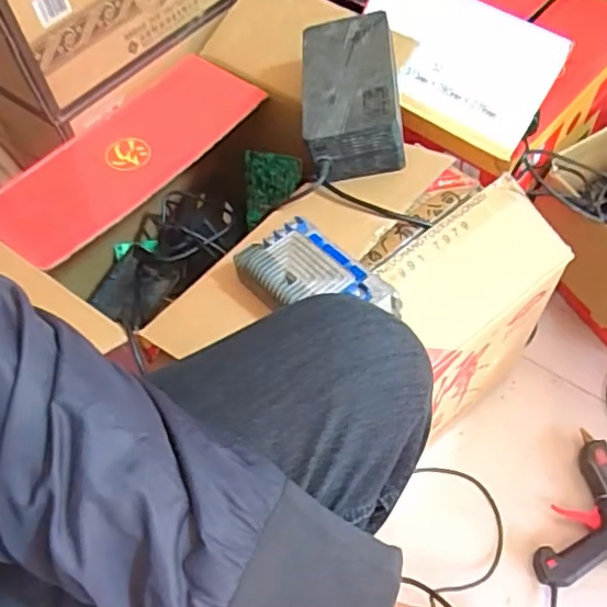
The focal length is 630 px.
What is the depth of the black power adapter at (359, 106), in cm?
72.7
